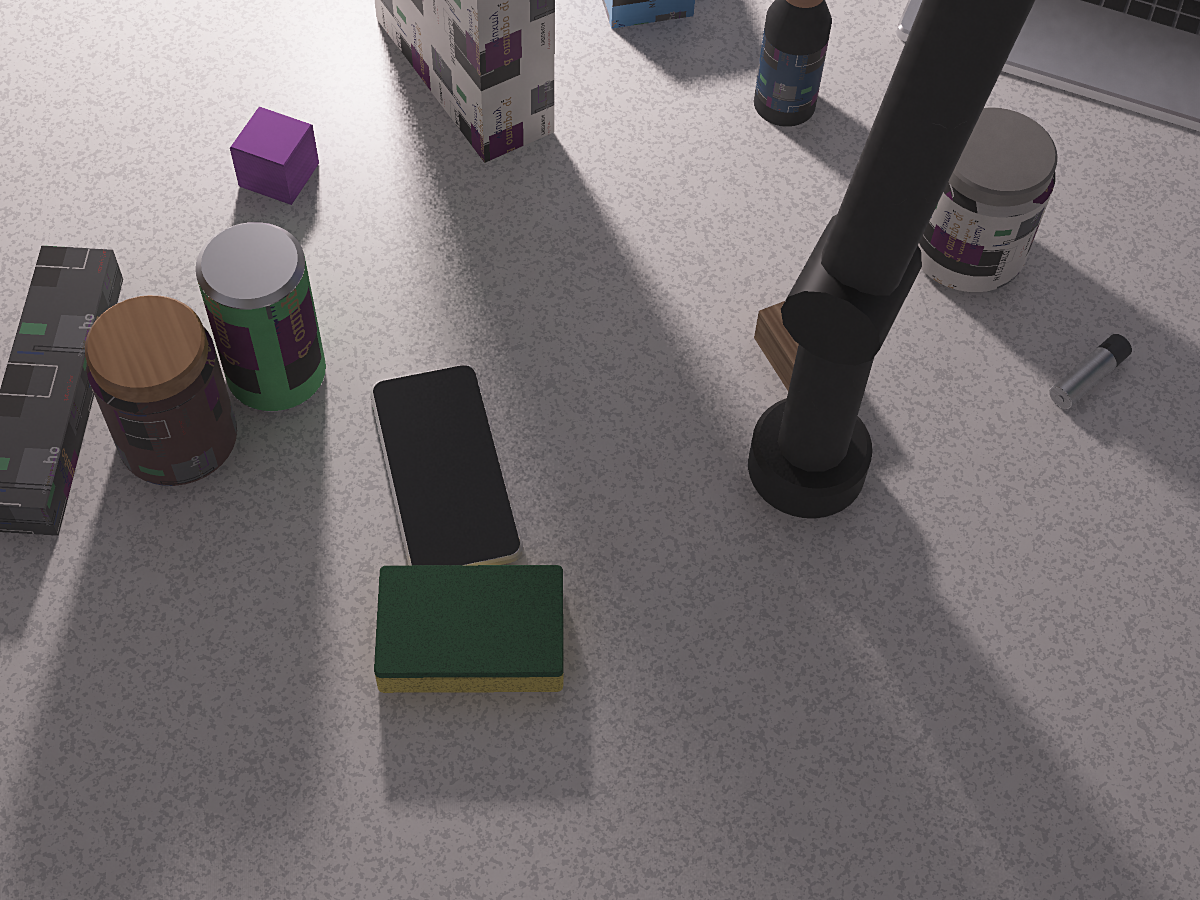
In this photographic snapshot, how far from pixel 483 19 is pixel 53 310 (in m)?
0.340

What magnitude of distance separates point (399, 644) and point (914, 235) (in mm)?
382

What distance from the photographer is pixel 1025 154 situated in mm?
1111

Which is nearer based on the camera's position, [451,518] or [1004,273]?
[451,518]

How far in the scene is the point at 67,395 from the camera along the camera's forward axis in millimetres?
1080

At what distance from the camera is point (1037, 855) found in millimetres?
975

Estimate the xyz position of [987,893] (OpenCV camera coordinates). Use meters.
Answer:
(0.219, 0.251, 0.962)

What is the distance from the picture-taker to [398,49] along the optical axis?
4.236 ft

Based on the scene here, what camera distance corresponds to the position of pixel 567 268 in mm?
1186

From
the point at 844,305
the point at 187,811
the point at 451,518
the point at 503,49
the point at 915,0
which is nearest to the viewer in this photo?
the point at 844,305

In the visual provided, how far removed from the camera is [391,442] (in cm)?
109.9

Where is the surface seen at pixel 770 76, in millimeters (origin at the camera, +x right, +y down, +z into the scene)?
(123, -269, 1226)

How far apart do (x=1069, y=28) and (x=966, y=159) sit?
26.8cm

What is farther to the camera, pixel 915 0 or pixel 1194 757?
pixel 915 0

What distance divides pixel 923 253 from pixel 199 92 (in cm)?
54.4

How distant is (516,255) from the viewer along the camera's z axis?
1191 mm

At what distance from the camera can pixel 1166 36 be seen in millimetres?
1303
